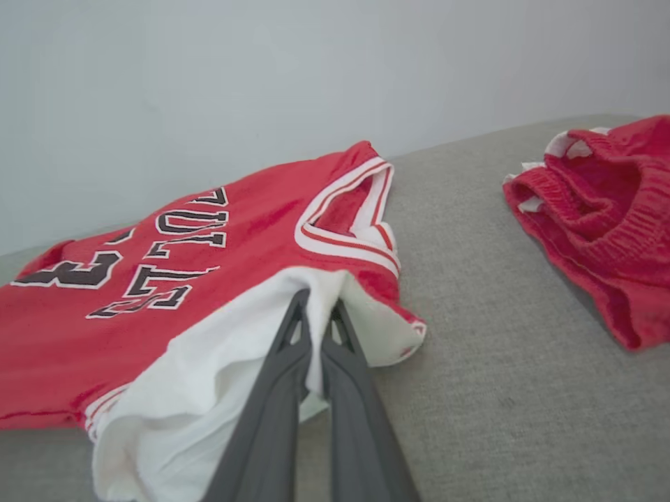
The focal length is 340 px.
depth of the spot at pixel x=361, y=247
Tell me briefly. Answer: Somewhere near 21.2 cm.
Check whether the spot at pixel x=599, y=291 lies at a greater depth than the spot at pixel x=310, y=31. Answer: Nope.
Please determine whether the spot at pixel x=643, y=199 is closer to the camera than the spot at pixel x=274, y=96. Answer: Yep.
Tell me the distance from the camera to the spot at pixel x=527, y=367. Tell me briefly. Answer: That's 16.1 cm.
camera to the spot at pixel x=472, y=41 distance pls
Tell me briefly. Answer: Looks like 54.9 cm.
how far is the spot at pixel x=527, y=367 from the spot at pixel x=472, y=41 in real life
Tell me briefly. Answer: About 56.5 cm, straight-line.
